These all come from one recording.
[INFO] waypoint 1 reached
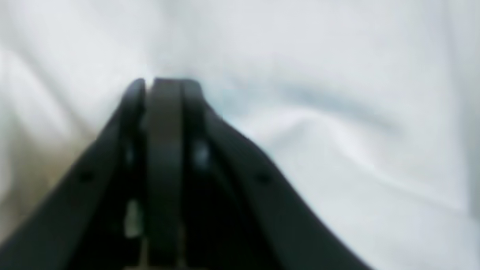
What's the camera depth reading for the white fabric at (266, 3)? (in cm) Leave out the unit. 13.6
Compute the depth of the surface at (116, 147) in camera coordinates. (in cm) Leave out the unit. 9.1
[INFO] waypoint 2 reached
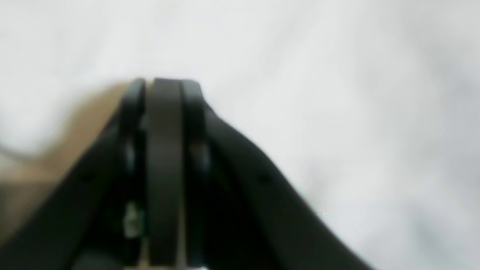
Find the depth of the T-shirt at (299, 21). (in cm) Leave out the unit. 14.3
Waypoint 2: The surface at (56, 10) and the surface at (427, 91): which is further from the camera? surface at (427, 91)
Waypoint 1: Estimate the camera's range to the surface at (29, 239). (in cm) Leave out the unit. 6.5
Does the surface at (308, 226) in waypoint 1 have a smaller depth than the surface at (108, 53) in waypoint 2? yes
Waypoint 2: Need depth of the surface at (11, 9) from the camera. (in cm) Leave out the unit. 12.1
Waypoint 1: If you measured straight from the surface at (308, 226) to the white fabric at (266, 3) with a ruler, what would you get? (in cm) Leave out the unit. 8.4
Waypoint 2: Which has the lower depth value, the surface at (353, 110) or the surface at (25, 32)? surface at (25, 32)
